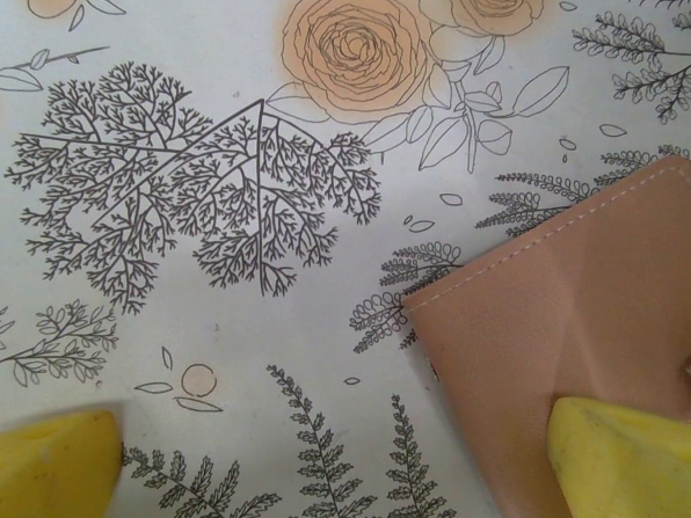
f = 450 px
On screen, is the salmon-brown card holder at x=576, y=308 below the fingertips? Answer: no
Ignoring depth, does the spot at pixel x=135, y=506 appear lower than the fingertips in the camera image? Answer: yes
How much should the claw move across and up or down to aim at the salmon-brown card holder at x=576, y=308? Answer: 0.052 m right, 0.021 m up
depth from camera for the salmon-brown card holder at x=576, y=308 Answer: ~0.095 m
